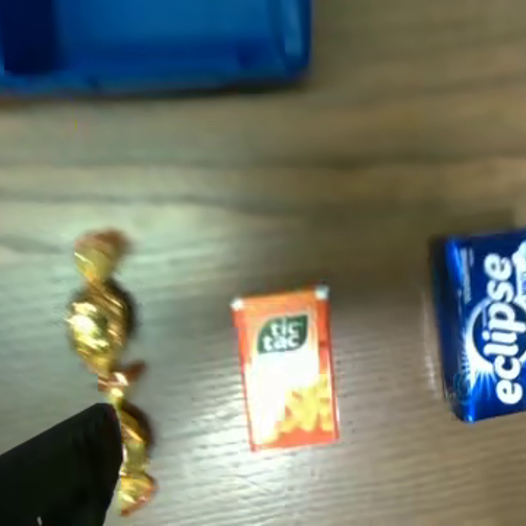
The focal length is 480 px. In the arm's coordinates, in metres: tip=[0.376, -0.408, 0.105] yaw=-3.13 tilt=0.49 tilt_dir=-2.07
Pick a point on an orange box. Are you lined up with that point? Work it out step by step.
Orange box: pixel (281, 320)
Spot straight below the gripper: (279, 347)
Error right in the image ≈ 0.000 m
Error up in the image ≈ 0.011 m
Image right, in the arm's axes = (cos(yaw), sin(yaw)) = (cos(-3.13), sin(-3.13)) = (-1.000, -0.012)
Image up, in the arm's axes = (-sin(yaw), cos(yaw)) = (0.012, -1.000)
Move = error right · image right + error up · image up = 0.000 · (-1.000, -0.012) + 0.011 · (0.012, -1.000) = (0.000, -0.011) m
Target = tip + move = (0.376, -0.408) + (0.000, -0.011) = (0.376, -0.419) m
Distance to move = √(0.000² + (-0.011)²) = 0.011 m
Lined up (within 0.02 m)? 0.011 < 0.02, so yes
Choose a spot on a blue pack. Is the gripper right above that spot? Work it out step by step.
Blue pack: pixel (482, 263)
Spot straight below the gripper: (279, 347)
Error right in the image ≈ 0.075 m
Error up in the image ≈ 0.033 m
Image right, in the arm's axes = (cos(yaw), sin(yaw)) = (cos(-3.13), sin(-3.13)) = (-1.000, -0.012)
Image up, in the arm's axes = (-sin(yaw), cos(yaw)) = (0.012, -1.000)
Move = error right · image right + error up · image up = 0.075 · (-1.000, -0.012) + 0.033 · (0.012, -1.000) = (-0.075, -0.034) m
Target = tip + move = (0.376, -0.408) + (-0.075, -0.034) = (0.301, -0.442) m
Distance to move = √((-0.075)² + (-0.034)²) = 0.082 m
Lined up (within 0.02 m)? 0.082 ≥ 0.02, so no
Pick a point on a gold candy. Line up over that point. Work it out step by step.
Gold candy: pixel (100, 309)
Spot straight below the gripper: (279, 347)
Error right in the image ≈ -0.067 m
Error up in the image ≈ 0.015 m
Image right, in the arm's axes = (cos(yaw), sin(yaw)) = (cos(-3.13), sin(-3.13)) = (-1.000, -0.012)
Image up, in the arm's axes = (-sin(yaw), cos(yaw)) = (0.012, -1.000)
Move = error right · image right + error up · image up = -0.067 · (-1.000, -0.012) + 0.015 · (0.012, -1.000) = (0.067, -0.014) m
Target = tip + move = (0.376, -0.408) + (0.067, -0.014) = (0.443, -0.422) m
Distance to move = √(0.067² + (-0.014)²) = 0.068 m
Lined up before moving (within 0.02 m)? 0.068 ≥ 0.02, so no
